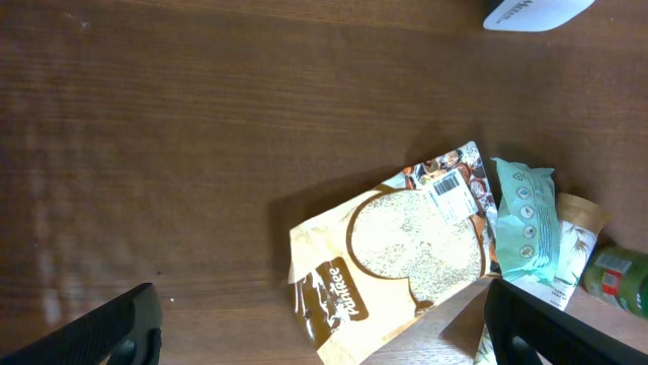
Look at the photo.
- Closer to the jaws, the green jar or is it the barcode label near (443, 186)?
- the barcode label
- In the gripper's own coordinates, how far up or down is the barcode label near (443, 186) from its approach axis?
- 7.7 cm down
